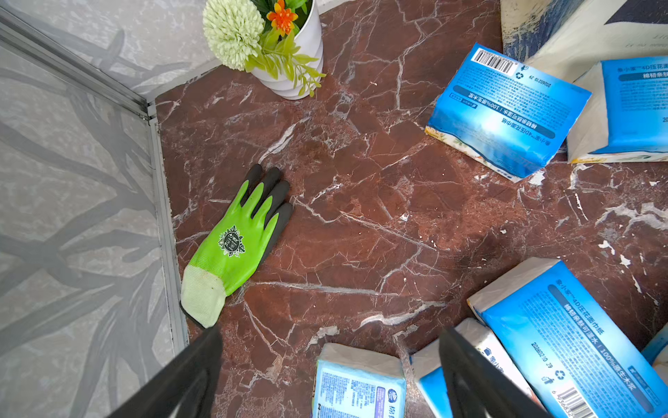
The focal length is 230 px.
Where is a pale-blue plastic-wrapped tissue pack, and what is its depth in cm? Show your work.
Position in the image: (360, 380)
Opposite edges: (315, 380), (406, 386)
Size in pixels = sqrt((406 - 315)^2 + (386 - 380)^2) = 91 px
Physical size: about 9.9 cm
Depth = focal length * physical size / size in pixels = 230 * 9.9 / 91 = 25.0 cm
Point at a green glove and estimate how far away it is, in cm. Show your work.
Position in the image: (237, 246)
Opposite edges: (191, 315), (279, 181)
Size in pixels = sqrt((279 - 191)^2 + (315 - 181)^2) = 160 px
Physical size: about 22.9 cm
Depth = focal length * physical size / size in pixels = 230 * 22.9 / 160 = 32.9 cm
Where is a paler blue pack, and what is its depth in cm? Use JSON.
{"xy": [506, 112], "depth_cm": 25.4}
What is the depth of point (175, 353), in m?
0.416
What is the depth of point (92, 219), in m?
0.365
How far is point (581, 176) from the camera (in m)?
0.294
